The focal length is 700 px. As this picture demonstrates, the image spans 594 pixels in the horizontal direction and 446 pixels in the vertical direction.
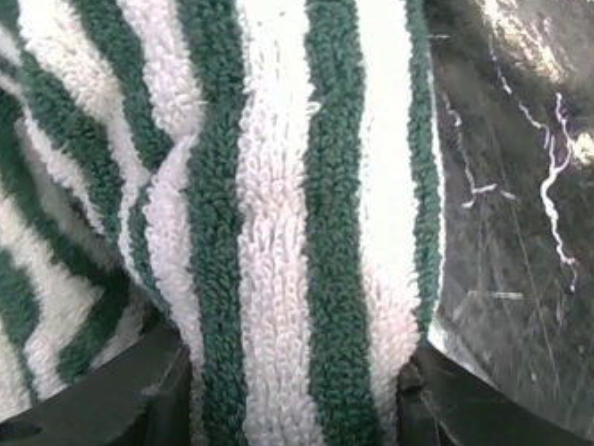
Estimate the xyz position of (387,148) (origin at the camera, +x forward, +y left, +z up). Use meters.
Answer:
(0.103, -0.013, 0.011)

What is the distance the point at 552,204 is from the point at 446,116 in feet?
0.12

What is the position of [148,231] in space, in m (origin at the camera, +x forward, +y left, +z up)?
(0.103, 0.022, -0.001)

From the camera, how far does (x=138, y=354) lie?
10.6cm

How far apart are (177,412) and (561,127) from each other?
0.13 meters

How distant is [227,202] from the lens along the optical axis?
9.8 cm

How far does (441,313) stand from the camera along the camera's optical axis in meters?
0.17

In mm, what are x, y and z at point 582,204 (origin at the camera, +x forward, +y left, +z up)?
(177, -73, 5)

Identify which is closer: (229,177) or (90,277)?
(229,177)

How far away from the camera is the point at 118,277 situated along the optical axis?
0.14m

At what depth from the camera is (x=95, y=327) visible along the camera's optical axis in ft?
0.47

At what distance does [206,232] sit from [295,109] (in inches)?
0.84

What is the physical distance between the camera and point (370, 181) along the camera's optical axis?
101 millimetres

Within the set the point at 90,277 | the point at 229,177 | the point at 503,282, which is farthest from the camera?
the point at 503,282

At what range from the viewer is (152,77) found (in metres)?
0.10

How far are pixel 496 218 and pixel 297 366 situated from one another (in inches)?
3.60

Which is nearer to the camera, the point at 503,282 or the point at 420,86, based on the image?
the point at 420,86

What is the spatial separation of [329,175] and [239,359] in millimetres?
29

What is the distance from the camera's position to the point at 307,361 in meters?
0.10

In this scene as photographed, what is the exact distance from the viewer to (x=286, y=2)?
0.10 m

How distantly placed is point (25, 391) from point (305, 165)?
0.08m

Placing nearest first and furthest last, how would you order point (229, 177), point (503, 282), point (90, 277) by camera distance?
point (229, 177) → point (90, 277) → point (503, 282)

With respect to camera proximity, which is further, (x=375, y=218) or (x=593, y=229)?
(x=593, y=229)
